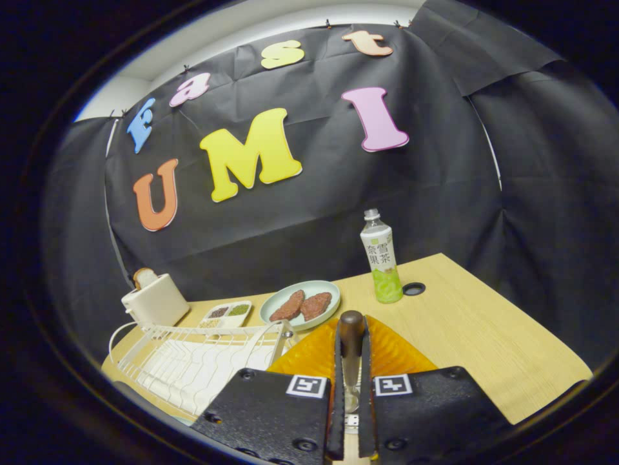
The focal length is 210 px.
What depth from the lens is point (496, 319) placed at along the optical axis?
0.649 ft

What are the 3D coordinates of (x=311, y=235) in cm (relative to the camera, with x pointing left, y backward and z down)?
(-0.7, -70.3, 1.1)

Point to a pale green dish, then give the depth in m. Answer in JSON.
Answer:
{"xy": [300, 304], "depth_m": 0.482}

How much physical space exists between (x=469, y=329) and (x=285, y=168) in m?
0.709

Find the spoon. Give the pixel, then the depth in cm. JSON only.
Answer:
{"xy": [351, 349], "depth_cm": 10.4}

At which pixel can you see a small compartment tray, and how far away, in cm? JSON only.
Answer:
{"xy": [227, 314], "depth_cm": 52.7}

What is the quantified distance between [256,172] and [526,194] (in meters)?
0.966

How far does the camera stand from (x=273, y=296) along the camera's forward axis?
21.60 inches

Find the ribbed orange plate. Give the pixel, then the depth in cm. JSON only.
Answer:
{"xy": [385, 352], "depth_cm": 8.6}

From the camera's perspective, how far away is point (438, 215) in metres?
0.625

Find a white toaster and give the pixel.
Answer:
(155,302)

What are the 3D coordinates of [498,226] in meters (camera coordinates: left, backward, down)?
(-0.740, -0.569, -0.035)

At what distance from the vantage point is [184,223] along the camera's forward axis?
29.38 inches

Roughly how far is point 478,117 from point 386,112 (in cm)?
41.1

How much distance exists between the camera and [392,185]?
0.637 meters

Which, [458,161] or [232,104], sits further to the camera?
[232,104]

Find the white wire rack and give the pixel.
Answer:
(192, 365)

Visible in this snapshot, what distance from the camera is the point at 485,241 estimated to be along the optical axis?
598 mm

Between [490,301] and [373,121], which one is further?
[373,121]

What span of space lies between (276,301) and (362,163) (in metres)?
0.553

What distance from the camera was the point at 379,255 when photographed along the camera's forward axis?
365 millimetres

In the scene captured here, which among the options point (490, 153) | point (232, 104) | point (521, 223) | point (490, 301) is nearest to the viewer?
point (490, 301)

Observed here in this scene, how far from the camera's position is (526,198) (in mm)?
401
